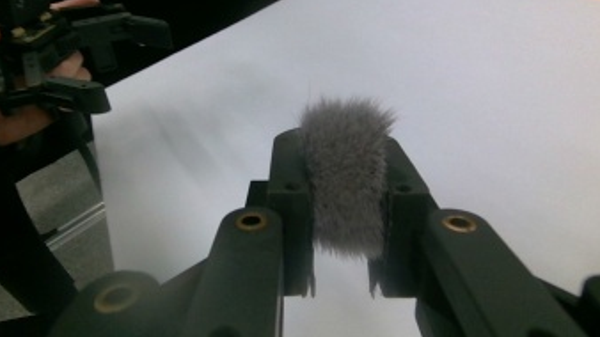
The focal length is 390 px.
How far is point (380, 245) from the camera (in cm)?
8.0
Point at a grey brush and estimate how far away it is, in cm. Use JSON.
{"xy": [348, 227], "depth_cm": 8.1}
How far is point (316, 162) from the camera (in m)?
0.09
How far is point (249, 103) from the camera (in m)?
0.41
